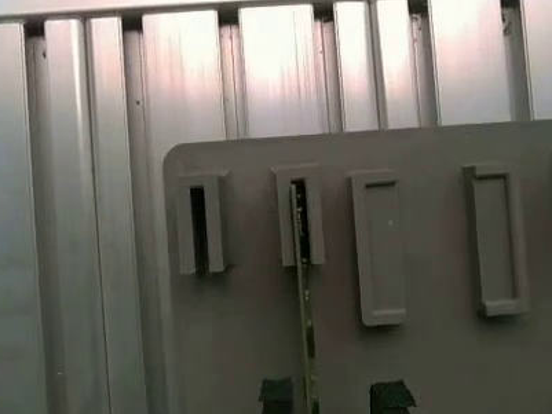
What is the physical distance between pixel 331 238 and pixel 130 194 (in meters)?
0.084

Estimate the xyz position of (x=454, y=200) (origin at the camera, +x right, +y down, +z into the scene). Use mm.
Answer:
(71, -3, 215)

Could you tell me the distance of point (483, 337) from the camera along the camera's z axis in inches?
8.46

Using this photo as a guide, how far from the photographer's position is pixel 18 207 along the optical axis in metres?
0.225

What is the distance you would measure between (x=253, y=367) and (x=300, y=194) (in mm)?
72

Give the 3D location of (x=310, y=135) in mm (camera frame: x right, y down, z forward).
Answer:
(14, -29, 218)

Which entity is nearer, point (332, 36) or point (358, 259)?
point (358, 259)

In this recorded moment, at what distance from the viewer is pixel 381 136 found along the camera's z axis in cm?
21.6

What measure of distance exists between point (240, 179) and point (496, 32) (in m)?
0.124

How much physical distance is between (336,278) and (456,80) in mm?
96

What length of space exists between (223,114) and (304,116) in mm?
33

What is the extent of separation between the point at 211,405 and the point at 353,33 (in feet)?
0.529

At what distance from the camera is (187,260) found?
0.195 meters

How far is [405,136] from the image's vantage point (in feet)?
0.709

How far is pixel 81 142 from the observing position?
22.6 cm

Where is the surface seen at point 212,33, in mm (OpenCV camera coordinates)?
(-26, -72, 226)

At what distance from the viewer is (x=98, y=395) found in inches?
8.80

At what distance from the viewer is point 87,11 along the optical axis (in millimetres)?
226

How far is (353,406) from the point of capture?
0.215 meters
